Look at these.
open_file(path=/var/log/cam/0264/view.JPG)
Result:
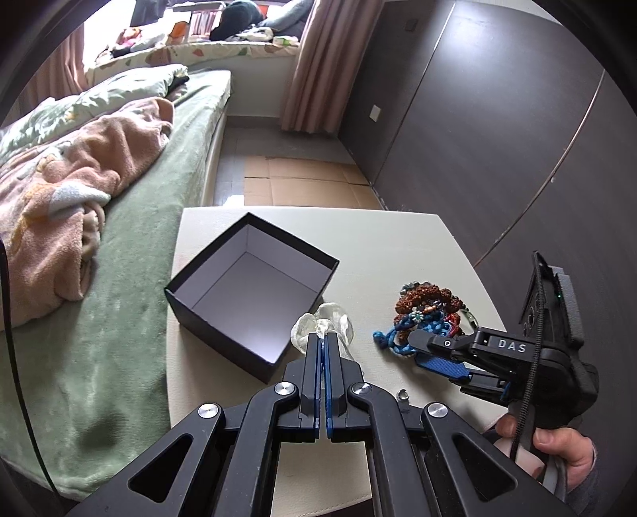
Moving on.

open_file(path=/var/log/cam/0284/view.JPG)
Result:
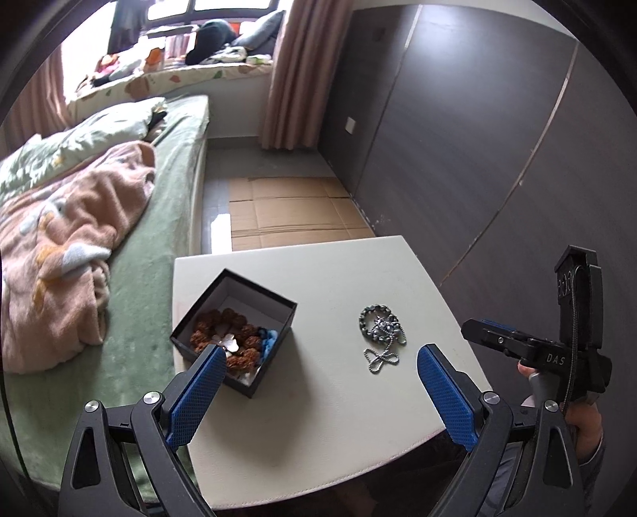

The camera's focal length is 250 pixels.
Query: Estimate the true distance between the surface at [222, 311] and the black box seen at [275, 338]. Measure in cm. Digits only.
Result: 9.4
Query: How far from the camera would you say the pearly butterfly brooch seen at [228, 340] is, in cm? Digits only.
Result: 26.8
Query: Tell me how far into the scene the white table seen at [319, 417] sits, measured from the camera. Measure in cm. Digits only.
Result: 25.5
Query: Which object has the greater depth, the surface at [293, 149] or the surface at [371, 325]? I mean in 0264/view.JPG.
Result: surface at [293, 149]
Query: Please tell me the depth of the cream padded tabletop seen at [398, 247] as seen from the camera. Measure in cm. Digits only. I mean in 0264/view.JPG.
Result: 34.6
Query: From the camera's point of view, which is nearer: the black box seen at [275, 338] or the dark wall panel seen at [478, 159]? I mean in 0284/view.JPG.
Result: black box
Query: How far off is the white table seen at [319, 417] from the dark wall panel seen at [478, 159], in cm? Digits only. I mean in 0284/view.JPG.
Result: 79.9
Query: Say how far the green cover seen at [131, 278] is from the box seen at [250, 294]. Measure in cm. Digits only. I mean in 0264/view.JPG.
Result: 14.1
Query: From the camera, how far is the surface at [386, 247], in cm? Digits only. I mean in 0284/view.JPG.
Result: 46.6
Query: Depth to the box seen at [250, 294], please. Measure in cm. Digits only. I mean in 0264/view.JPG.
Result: 24.2
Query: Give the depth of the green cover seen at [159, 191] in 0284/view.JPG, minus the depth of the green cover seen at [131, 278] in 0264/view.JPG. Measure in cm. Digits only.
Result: 23.4
